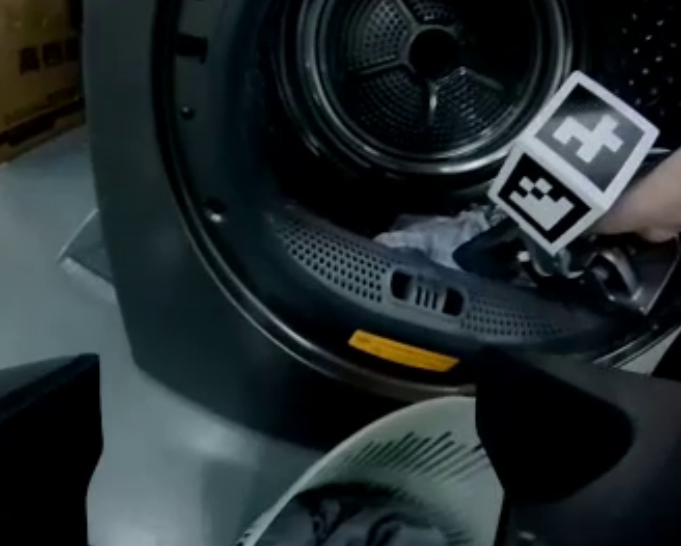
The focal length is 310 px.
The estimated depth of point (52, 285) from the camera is 0.440 m.
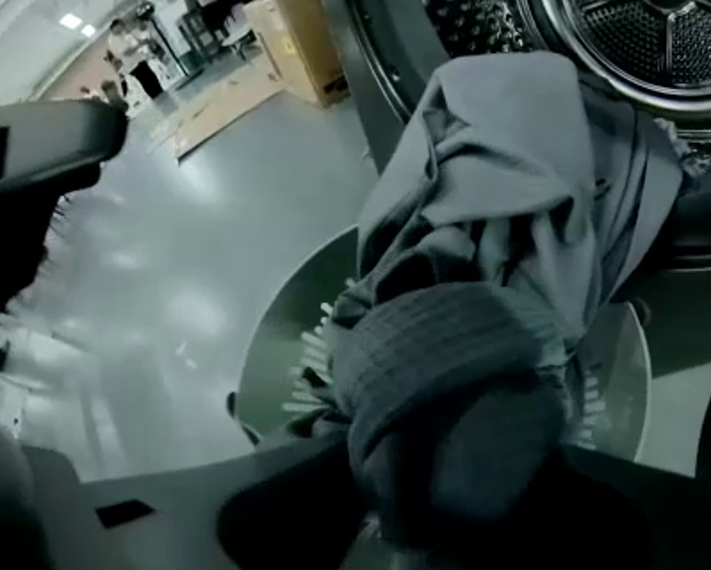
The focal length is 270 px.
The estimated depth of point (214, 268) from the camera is 0.802 m.
